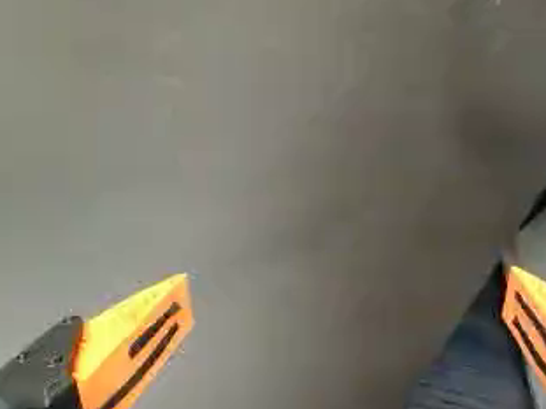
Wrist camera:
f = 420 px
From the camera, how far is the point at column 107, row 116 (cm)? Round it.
25
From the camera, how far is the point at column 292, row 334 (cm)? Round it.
45
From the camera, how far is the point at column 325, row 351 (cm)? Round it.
49
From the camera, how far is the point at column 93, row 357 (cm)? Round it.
14
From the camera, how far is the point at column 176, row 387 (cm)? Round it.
45
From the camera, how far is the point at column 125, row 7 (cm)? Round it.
22
